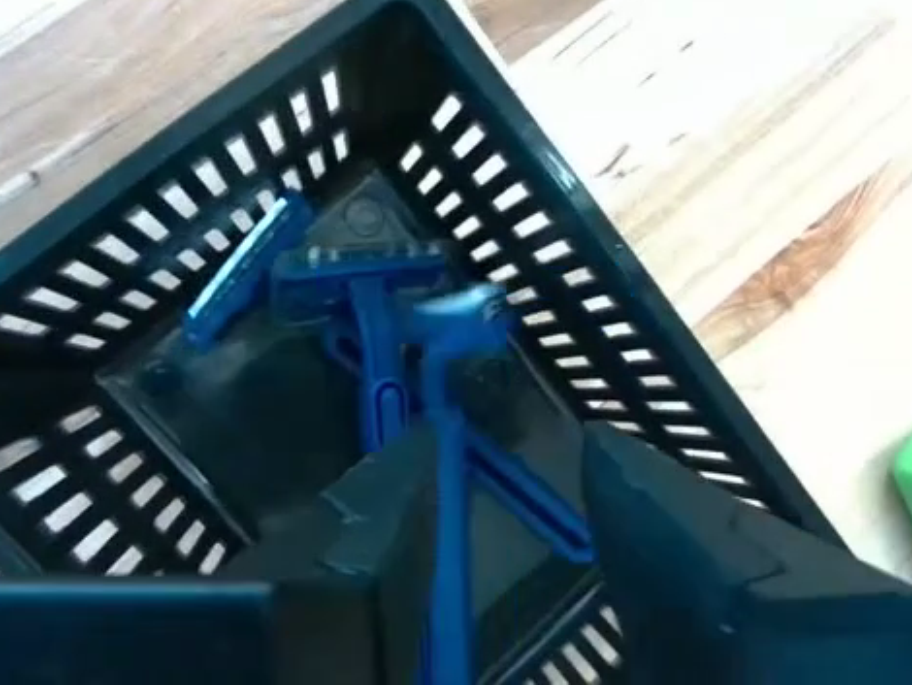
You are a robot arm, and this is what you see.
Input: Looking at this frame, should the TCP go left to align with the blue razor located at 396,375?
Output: Yep
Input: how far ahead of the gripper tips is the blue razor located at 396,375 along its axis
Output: Around 2.4 centimeters forward.
